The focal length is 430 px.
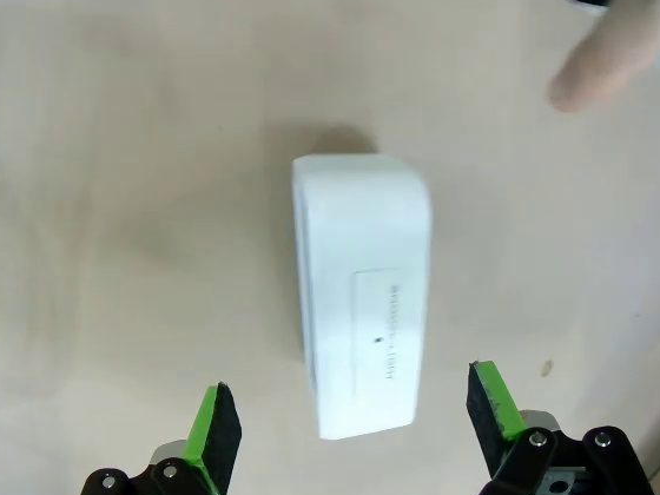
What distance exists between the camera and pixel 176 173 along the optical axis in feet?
0.680

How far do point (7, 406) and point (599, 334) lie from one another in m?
0.478

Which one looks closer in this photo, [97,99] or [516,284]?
[97,99]

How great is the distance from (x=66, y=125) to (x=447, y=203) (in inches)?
8.34

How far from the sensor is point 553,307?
0.888 feet

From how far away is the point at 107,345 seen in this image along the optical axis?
0.793ft

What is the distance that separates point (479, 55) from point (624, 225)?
164 mm

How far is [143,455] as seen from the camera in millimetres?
284

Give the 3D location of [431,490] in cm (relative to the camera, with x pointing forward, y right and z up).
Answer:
(34.0, 9.5, -22.3)

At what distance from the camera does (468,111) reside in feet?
0.697

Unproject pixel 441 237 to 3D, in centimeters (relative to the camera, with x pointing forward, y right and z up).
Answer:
(23.9, 6.4, 0.6)

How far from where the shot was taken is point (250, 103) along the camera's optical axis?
199 millimetres

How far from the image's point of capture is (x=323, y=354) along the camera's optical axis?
0.176 meters

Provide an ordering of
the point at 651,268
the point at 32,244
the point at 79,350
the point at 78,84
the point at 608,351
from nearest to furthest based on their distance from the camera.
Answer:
the point at 78,84 → the point at 32,244 → the point at 79,350 → the point at 651,268 → the point at 608,351

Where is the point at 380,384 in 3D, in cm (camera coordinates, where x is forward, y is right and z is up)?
(18.5, 2.3, -6.2)

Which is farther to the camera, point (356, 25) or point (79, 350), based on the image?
point (79, 350)

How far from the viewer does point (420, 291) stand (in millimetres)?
169

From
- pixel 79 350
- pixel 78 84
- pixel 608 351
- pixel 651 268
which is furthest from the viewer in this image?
pixel 608 351

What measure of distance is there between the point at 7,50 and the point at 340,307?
221mm

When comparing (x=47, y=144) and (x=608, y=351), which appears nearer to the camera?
(x=47, y=144)

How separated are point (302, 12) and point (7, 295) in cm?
24.4

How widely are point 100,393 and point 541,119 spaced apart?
0.334 m

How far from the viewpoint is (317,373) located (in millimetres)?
181
